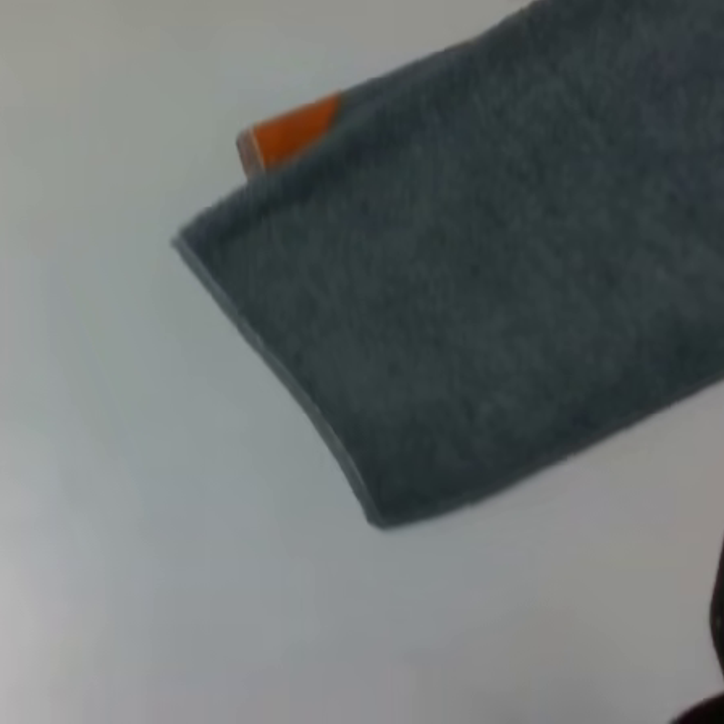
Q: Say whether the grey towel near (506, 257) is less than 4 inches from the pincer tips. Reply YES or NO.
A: NO
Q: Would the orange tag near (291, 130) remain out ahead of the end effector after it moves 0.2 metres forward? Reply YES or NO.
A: YES
